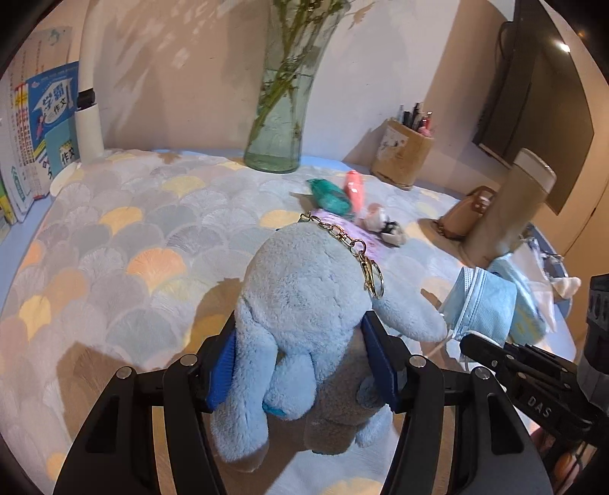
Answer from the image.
Question: How far off is the spot at pixel (162, 281) from whoever took this picture?
Options: 0.621 metres | 0.166 metres | 0.321 metres | 0.086 metres
Answer: 0.166 metres

Question: Can you tell how far the spot at pixel (320, 304) is from the camera?
Options: 0.096 metres | 0.026 metres | 0.050 metres
Answer: 0.096 metres

Question: Is the spot at pixel (141, 211) farther from the camera than the spot at pixel (463, 349)?
Options: No | Yes
Answer: Yes

